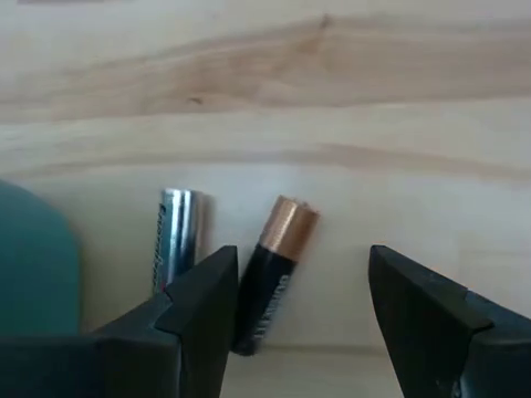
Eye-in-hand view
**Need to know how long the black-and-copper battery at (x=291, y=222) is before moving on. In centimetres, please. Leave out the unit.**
5.0

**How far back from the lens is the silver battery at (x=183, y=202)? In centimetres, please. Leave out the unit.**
11.4

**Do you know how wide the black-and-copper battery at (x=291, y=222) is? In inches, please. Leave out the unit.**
0.5

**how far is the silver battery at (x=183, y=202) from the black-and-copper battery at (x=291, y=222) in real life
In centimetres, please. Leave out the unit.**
3.5

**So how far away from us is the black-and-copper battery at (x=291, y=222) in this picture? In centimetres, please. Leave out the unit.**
10.7

